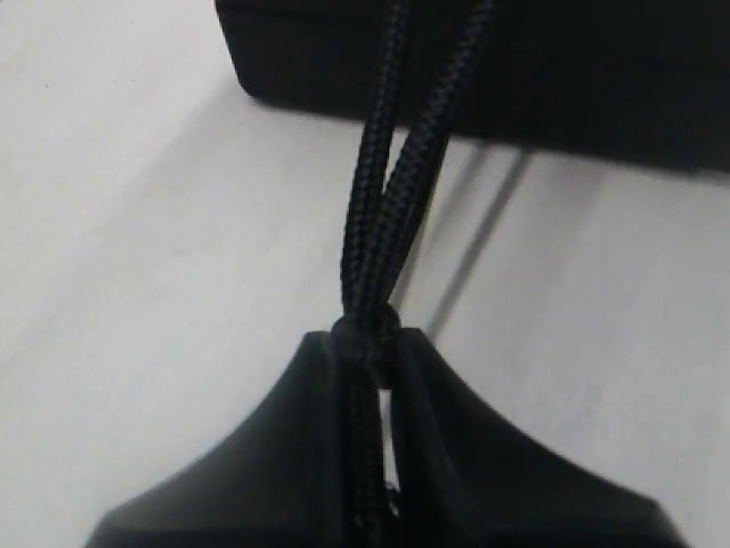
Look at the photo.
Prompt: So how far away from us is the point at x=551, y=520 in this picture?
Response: 5.2 cm

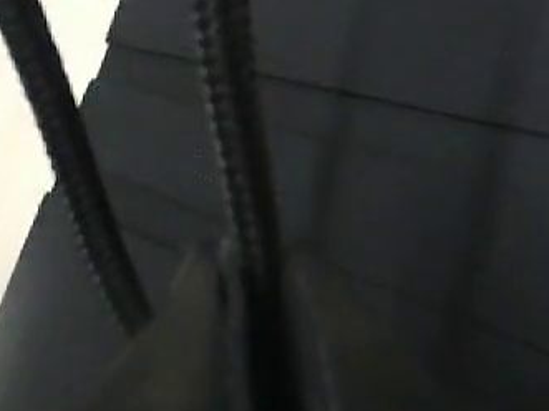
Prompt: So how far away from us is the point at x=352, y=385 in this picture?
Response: 7.8 cm

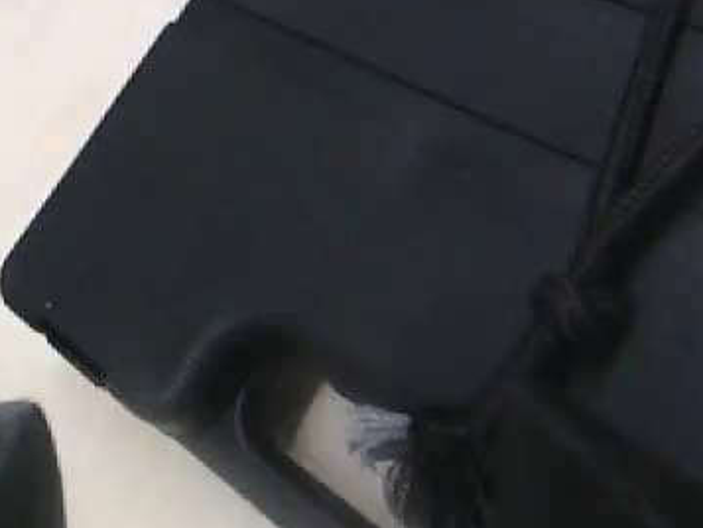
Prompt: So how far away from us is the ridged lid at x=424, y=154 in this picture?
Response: 23.6 cm

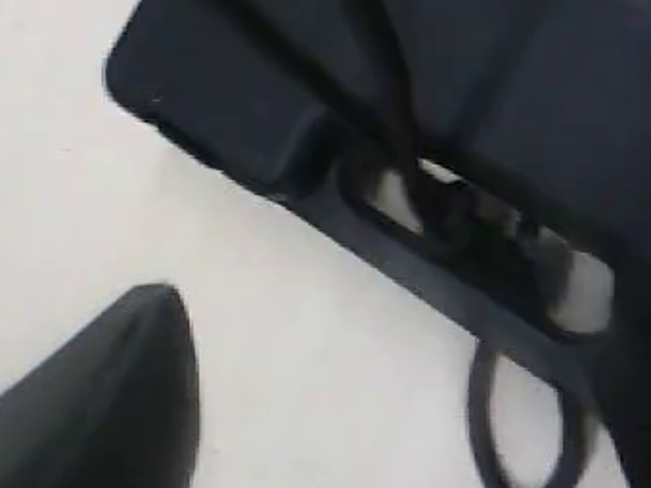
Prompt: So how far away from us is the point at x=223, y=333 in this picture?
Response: 35.9 cm

